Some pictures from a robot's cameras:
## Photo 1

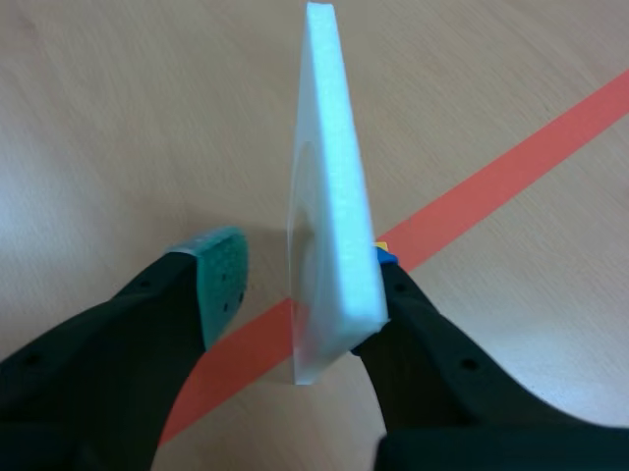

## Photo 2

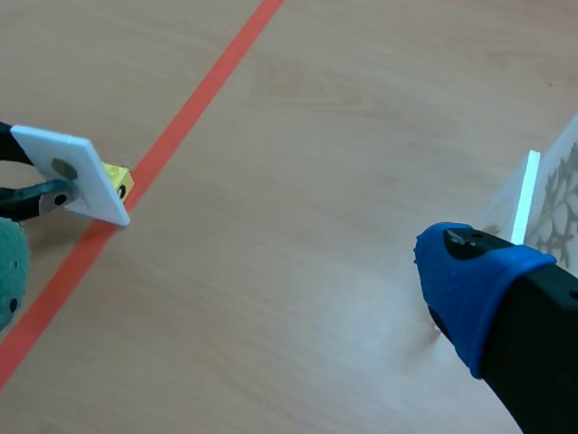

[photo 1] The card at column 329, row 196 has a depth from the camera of 7.3 cm.
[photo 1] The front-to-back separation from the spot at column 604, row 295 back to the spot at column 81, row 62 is 3.4 cm.
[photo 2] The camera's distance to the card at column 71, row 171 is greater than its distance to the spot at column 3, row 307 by 21.5 cm.
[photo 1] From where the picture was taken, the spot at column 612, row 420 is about 15.2 cm away.
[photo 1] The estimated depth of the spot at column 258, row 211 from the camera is 17.8 cm.
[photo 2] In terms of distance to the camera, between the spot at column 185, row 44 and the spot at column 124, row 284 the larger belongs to the spot at column 185, row 44.
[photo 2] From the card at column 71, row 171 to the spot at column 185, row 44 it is 20.5 cm.
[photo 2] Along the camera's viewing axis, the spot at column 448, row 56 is 45.0 cm out.
